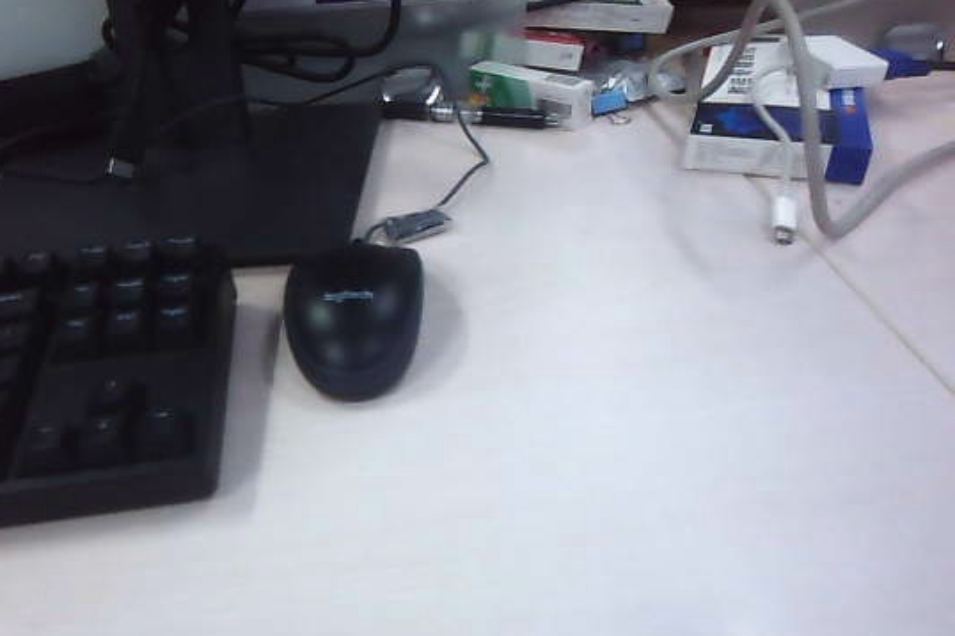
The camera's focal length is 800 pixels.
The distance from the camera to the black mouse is 13 inches.
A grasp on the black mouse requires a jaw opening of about 2 inches.
